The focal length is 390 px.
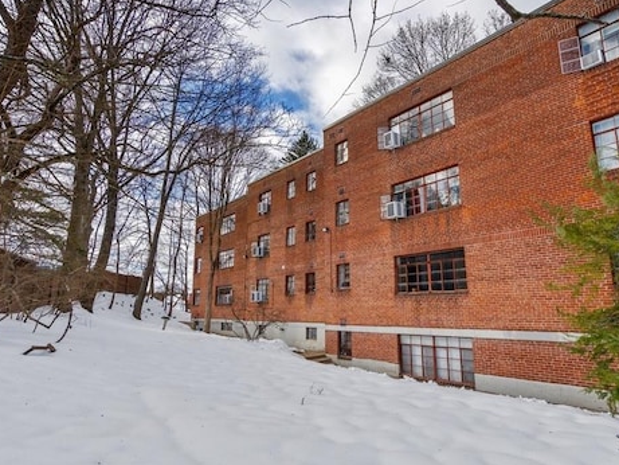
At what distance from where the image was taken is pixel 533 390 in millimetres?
9422

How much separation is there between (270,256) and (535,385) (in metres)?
15.9

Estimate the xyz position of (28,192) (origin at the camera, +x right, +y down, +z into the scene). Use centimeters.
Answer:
(-346, -49, 506)

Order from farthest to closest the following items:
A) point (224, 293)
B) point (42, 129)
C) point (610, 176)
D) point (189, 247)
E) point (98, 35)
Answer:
point (189, 247), point (224, 293), point (610, 176), point (98, 35), point (42, 129)

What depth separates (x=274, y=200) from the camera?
924 inches

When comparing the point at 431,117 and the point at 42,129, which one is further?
the point at 431,117

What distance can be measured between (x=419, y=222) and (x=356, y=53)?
1117 cm

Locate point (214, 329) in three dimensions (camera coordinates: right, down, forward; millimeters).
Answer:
(-6418, 6655, 27086)

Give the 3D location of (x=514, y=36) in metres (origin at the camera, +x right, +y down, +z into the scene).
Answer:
(6.01, -5.70, 10.93)

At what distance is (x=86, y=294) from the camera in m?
15.0

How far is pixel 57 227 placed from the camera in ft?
22.3

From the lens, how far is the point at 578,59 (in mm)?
9484

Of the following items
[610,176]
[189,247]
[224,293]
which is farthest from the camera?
[189,247]

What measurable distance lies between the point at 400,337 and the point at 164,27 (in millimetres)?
11367

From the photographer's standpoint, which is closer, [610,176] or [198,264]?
[610,176]

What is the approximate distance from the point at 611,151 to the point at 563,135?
1.17m

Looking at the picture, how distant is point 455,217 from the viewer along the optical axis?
11.9 metres

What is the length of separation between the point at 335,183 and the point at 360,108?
3.32 meters

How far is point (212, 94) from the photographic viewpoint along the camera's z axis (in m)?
7.94

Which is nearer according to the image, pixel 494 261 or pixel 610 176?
pixel 610 176

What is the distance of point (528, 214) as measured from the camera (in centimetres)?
997

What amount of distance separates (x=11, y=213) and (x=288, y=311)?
15.6 metres

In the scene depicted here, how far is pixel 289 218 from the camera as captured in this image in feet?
72.6
